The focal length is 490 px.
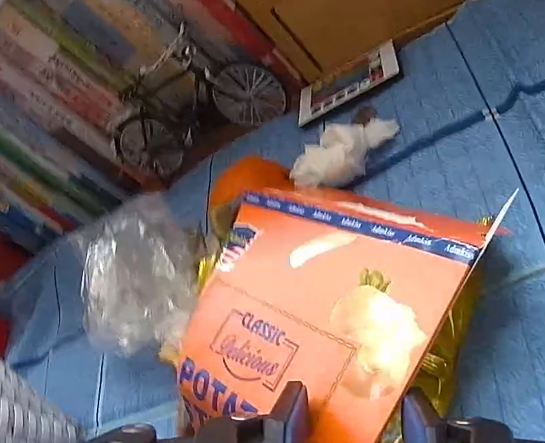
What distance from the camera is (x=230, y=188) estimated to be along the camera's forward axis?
335 millimetres

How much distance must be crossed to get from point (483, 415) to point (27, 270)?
0.505 m

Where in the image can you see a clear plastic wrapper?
(130, 277)

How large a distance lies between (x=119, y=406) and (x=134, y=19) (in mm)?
307

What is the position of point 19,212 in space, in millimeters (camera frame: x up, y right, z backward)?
(16, -273, -488)

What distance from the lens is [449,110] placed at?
28.7 cm

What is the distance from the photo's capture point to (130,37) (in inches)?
15.93

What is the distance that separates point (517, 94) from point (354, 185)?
11.4 cm

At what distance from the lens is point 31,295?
1.730 feet

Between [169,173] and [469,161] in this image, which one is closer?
[469,161]

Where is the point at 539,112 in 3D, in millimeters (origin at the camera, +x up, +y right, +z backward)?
(63, 143, -241)

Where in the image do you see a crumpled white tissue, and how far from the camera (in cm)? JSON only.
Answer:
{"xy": [341, 149], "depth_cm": 29.7}

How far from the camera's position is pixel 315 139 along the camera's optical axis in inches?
14.08

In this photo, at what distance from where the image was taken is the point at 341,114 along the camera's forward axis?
354 mm

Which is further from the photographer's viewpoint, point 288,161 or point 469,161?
point 288,161

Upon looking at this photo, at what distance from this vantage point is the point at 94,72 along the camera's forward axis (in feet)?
1.379

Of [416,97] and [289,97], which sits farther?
[289,97]

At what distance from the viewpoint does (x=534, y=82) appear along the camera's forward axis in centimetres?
25.4

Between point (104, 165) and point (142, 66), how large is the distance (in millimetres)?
119
